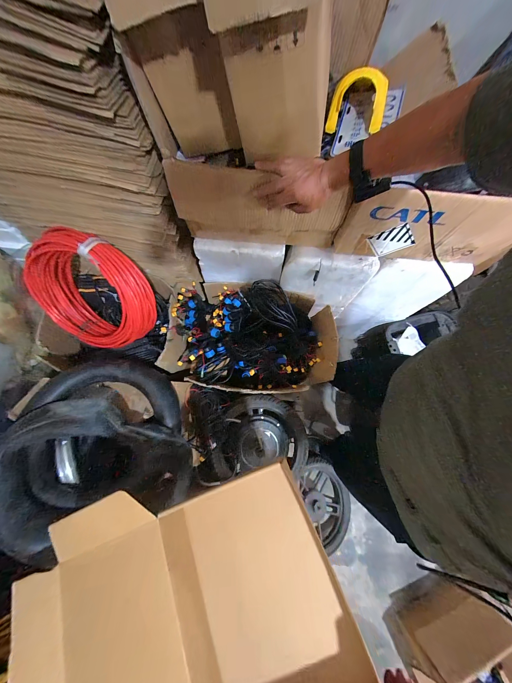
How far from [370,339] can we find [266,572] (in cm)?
100.5

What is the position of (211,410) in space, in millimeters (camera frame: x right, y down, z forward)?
(-164, 257, 865)

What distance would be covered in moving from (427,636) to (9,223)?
1.927 m

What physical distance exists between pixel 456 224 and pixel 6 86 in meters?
0.919

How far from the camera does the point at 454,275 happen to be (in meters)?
0.734

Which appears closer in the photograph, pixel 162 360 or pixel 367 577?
pixel 162 360

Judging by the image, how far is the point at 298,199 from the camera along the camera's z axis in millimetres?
503

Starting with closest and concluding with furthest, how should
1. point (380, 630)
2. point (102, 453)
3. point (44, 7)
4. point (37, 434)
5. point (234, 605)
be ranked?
point (44, 7)
point (234, 605)
point (37, 434)
point (102, 453)
point (380, 630)

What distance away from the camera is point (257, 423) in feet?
2.917

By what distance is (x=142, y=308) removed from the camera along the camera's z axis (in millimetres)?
753

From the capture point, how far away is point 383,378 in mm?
1195

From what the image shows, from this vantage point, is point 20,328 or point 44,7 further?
point 20,328

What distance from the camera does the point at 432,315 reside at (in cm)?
101.2

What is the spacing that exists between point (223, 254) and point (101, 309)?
0.553 meters

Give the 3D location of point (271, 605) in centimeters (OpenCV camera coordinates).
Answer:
(3.4, 56.0, 49.6)

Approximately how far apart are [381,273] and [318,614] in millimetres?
866

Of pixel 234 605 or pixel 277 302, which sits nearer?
pixel 234 605

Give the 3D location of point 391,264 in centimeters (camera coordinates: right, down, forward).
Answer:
(41.4, -23.4, 71.4)

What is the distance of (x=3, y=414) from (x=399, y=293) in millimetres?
1310

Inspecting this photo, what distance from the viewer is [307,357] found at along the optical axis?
90.3 centimetres

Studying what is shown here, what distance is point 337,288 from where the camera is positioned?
815mm

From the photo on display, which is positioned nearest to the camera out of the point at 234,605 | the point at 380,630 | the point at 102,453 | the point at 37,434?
the point at 234,605

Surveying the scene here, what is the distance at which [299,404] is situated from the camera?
46.26 inches
